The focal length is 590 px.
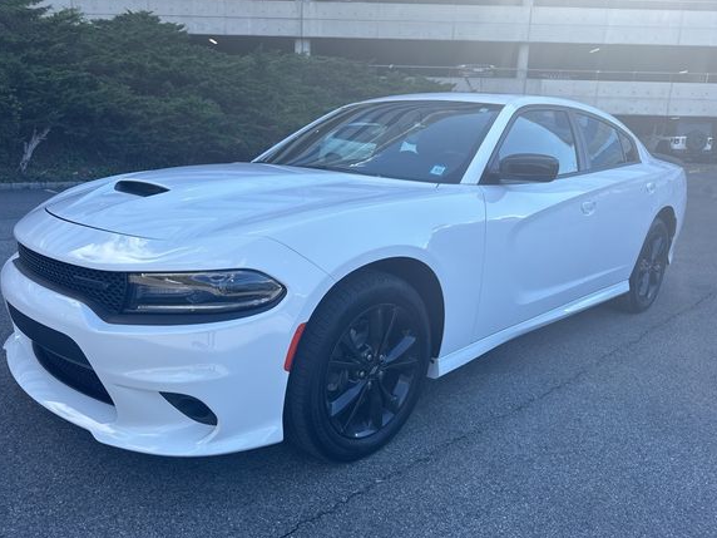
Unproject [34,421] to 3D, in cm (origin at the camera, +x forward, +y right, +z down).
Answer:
(269, -148, 70)

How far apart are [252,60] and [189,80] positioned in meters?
2.03

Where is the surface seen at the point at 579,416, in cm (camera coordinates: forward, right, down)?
(303, 112, 75)

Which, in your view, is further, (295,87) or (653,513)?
(295,87)

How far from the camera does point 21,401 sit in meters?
2.87

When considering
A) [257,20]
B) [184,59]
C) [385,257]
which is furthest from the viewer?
[257,20]

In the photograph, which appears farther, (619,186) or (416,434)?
(619,186)

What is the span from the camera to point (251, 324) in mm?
2031

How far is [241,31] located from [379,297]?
2430 cm

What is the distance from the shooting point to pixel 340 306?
2.29 metres

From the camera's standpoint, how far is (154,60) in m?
13.0

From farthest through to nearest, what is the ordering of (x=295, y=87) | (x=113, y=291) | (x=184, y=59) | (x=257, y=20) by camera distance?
(x=257, y=20), (x=295, y=87), (x=184, y=59), (x=113, y=291)

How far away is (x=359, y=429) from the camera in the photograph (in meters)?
2.56

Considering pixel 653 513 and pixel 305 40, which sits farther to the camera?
pixel 305 40

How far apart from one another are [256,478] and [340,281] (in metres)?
0.87

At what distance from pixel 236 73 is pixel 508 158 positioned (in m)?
12.0

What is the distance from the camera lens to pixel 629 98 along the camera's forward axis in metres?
26.3

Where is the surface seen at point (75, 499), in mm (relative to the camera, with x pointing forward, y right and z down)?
(2204, -1055, 861)

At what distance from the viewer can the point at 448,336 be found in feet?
9.40

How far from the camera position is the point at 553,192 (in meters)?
3.39

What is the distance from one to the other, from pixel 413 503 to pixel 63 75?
1132cm

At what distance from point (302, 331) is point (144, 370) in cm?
56

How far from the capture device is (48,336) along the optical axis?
7.28ft
